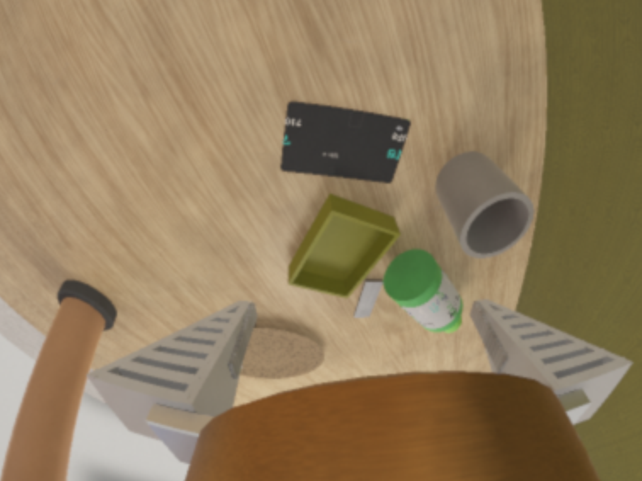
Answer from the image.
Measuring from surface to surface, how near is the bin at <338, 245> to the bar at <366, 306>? 0.017m
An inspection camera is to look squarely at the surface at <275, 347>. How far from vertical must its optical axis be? 0 deg
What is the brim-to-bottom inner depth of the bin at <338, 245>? 0.019m
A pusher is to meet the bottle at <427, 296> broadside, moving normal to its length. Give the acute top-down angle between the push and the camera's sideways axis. 35 deg
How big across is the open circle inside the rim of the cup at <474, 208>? 0.051m
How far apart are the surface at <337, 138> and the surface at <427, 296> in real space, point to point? 0.150m
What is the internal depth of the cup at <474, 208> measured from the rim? 0.057m
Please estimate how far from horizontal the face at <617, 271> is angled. 90 deg
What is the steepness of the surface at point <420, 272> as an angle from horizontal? 90 deg
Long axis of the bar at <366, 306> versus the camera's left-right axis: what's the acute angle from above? 84 deg
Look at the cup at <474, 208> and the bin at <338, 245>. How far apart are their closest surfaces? 0.039m
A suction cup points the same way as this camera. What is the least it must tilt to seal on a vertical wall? 47 deg
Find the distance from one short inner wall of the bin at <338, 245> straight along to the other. 0.084m
